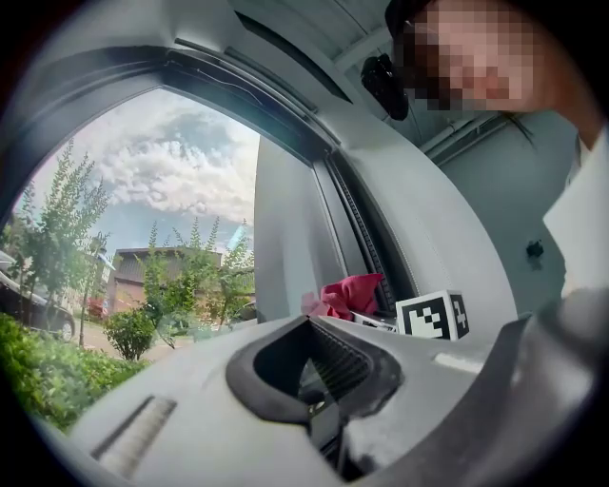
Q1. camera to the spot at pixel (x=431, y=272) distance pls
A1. 28.2 centimetres

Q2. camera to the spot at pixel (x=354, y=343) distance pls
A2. 6.5 centimetres

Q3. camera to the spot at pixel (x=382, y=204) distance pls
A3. 41.2 centimetres

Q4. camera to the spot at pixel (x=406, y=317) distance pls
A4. 13.9 centimetres

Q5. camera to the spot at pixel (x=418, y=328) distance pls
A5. 12.3 centimetres

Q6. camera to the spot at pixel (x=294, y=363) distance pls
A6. 8.1 centimetres

